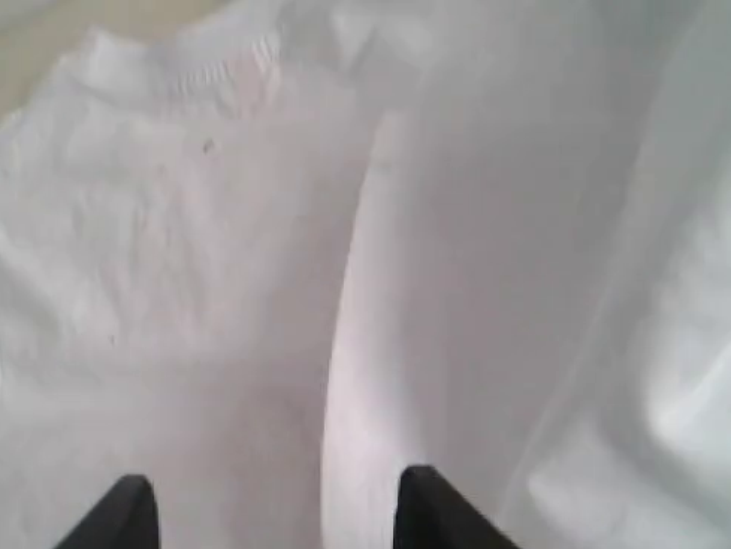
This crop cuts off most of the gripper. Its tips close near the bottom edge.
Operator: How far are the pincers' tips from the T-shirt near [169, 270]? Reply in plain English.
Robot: That's about 0.17 meters.
